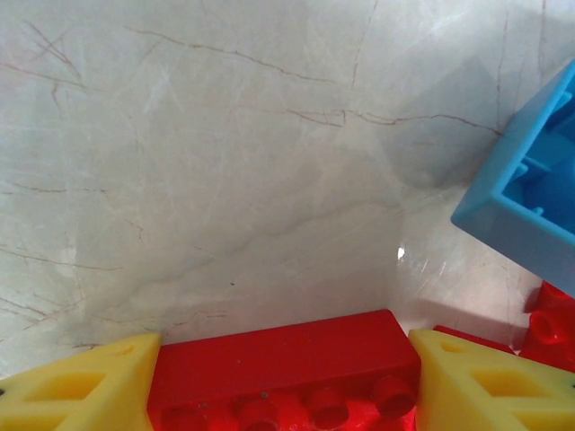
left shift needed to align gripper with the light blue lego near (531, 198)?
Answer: No
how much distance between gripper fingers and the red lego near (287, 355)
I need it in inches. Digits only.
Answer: 0.3
